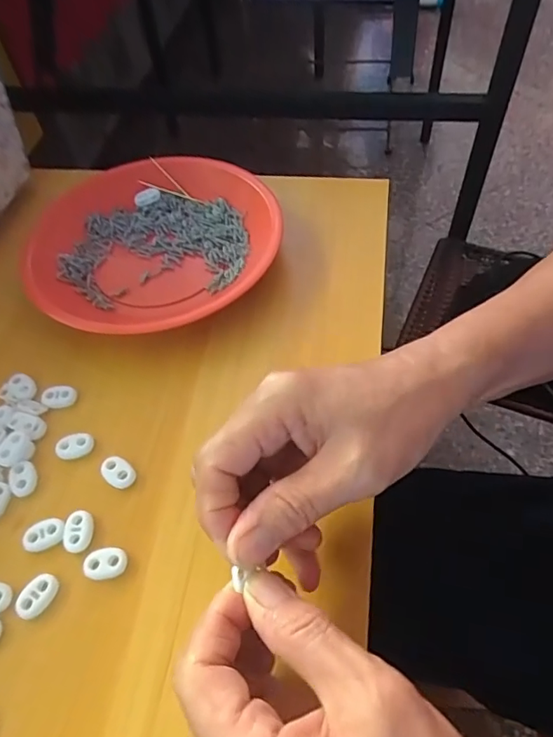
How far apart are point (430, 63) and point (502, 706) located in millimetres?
2115

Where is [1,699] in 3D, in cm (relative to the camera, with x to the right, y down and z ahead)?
(-13.0, 15.6, 23.9)

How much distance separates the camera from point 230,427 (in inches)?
8.29

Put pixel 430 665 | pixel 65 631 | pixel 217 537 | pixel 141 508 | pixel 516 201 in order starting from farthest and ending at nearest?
pixel 516 201, pixel 430 665, pixel 141 508, pixel 65 631, pixel 217 537

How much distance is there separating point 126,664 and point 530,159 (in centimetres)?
143.0

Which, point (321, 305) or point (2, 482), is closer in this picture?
point (2, 482)

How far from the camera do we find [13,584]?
0.27 m

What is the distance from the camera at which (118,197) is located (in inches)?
17.31

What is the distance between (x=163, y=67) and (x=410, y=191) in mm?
787

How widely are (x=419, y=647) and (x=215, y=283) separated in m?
0.31

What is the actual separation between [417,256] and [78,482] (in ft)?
3.25

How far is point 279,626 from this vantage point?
18.7 centimetres

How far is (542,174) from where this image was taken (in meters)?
1.26

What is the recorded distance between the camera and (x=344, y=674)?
6.74 inches

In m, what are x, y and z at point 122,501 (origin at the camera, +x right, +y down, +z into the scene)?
(-0.089, 0.077, 0.292)

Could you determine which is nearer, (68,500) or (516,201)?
(68,500)

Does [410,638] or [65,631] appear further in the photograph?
[410,638]

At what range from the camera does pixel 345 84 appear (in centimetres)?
175.8

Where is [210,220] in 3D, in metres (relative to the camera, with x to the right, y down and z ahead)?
(-0.055, -0.124, 0.422)

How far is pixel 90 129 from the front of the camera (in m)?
1.10

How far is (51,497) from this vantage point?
0.30 metres

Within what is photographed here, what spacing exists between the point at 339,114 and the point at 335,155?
0.83 m

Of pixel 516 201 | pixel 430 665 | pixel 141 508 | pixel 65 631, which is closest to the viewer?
pixel 65 631
